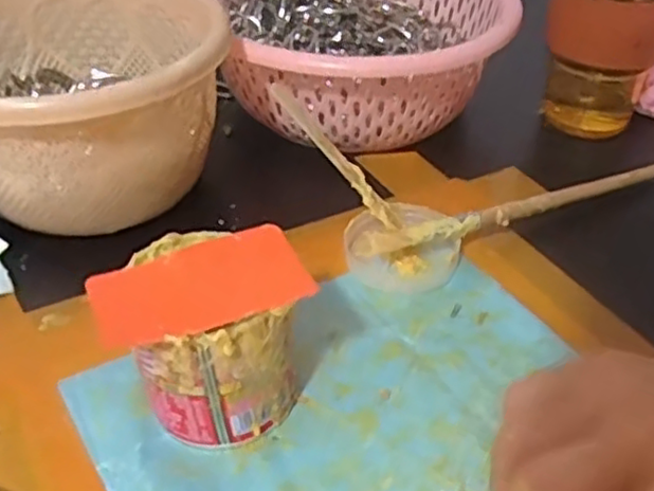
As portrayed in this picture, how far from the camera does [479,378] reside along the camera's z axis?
33.5 cm

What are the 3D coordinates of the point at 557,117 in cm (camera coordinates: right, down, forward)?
(17.5, -9.6, 52.6)

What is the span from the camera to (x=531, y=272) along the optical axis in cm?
39.8

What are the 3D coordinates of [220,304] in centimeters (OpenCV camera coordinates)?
(-4.0, 2.3, 27.9)

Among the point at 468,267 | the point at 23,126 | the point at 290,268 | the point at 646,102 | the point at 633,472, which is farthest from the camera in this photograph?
the point at 646,102

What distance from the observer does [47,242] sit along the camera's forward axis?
42.8 centimetres

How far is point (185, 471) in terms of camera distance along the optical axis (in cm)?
30.5

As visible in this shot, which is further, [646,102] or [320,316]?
[646,102]

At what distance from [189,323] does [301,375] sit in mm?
90

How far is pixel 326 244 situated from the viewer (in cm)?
41.5

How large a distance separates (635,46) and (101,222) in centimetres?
34.9

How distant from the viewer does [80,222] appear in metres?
0.415

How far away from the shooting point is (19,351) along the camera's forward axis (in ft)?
1.193

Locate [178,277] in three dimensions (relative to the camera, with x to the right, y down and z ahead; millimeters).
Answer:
(-57, 14, 291)

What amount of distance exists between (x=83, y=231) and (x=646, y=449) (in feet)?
1.065

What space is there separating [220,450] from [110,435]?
0.049 metres

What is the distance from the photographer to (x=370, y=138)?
1.553 ft

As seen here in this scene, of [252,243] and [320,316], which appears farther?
[320,316]

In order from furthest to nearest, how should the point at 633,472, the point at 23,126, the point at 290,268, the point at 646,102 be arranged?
the point at 646,102 > the point at 23,126 > the point at 290,268 > the point at 633,472

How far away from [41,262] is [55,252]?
11mm

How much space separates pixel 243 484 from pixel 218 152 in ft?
0.891

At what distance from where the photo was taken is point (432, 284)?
389mm

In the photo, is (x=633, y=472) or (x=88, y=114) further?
(x=88, y=114)
